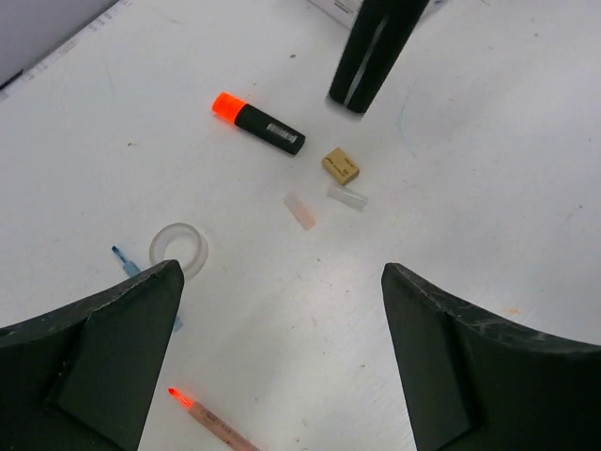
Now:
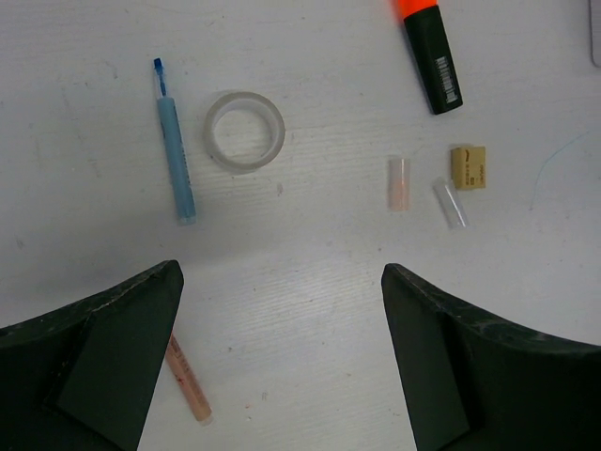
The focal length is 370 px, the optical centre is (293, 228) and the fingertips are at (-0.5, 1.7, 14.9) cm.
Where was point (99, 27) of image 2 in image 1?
[78, 253]
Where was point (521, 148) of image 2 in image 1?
[372, 128]
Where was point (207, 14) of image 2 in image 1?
[128, 205]
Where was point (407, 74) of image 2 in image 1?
[260, 147]
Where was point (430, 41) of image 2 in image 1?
[257, 121]
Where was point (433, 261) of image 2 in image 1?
[366, 240]
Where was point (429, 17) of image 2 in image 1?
[246, 111]
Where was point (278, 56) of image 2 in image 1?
[178, 197]
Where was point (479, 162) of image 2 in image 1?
[341, 157]
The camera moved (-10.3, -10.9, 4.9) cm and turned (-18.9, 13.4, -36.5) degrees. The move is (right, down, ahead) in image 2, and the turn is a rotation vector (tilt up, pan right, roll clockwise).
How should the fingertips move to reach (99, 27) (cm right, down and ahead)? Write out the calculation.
Match in image 1: (78, 253)
Lens distortion: small
Corrected for the turn = (78, 253) rotated by (18.9, -13.4, 36.5) degrees = (-4, -82)
Shift in y = -82 − 27 = -109 px
Pixels from centre = -82 − 228 = -310 px
Depth = (focal length × move down − pixels from centre × move ahead) / shift = (370 × (-10.9) − (-310) × 4.9) / (-109) = (-4033 − (-1519)) / (-109) = -2514 / (-109) = 23.1 cm
Right of the camera ≈ -12.4 cm
Down from the camera ≈ -12.8 cm
Offset = (right, down, depth) − fingertips = (-12.4, -12.8, 23.1) − (-0.5, 1.7, 14.9) = (-11.9, -14.5, 8.2) cm
Between the fingers? no
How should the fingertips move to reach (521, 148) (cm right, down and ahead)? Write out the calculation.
Match in image 1: (372, 128)
Lens distortion: small
Corrected for the turn = (372, 128) rotated by (18.9, -13.4, 36.5) degrees = (381, 45)
Shift in x = 381 − 521 = -140 px
Pixels from centre = 381 − 293 = 88 px
Depth = (focal length × move right − pixels from centre × move ahead) / shift = (370 × (-10.3) − 88 × 4.9) / (-140) = (-3811 − 431.2) / (-140) = -4242.2 / (-140) = 30.3 cm
Right of the camera ≈ 18.9 cm
Down from the camera ≈ -6.6 cm
Offset = (right, down, depth) − fingertips = (18.9, -6.6, 30.3) − (-0.5, 1.7, 14.9) = (19.4, -8.3, 15.4) cm
Between the fingers? no
